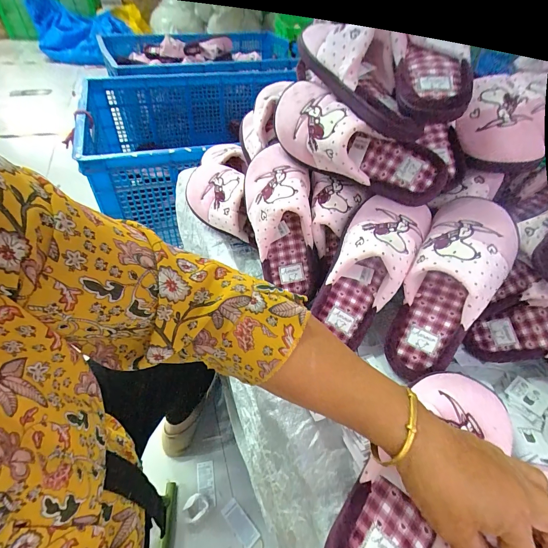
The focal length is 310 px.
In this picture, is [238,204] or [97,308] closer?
[97,308]

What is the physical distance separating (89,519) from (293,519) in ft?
0.701

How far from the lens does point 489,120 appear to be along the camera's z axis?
0.415 metres

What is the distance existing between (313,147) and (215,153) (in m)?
0.323

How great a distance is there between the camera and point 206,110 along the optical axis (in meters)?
1.335

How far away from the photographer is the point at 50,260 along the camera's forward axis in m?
0.177

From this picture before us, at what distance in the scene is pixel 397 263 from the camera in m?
0.363

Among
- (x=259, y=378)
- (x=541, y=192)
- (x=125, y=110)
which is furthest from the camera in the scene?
(x=125, y=110)

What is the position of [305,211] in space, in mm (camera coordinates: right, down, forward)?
(42, -83, 415)

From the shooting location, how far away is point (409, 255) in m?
0.377

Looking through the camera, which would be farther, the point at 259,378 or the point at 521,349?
the point at 521,349

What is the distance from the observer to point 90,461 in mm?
224

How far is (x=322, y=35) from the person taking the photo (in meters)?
0.412

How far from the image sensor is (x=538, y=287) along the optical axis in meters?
0.381

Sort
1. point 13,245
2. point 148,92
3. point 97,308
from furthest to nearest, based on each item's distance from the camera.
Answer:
1. point 148,92
2. point 97,308
3. point 13,245

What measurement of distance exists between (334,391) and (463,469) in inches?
3.94

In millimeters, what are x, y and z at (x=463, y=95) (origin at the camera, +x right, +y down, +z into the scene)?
(201, -190, 333)

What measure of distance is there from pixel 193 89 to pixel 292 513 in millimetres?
1318

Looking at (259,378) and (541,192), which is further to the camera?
(541,192)

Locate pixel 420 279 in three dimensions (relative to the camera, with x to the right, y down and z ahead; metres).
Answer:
(0.182, 0.006, 0.389)

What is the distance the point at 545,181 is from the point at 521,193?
0.101 ft

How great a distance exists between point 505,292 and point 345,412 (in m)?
0.302

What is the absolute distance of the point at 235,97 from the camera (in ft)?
4.546
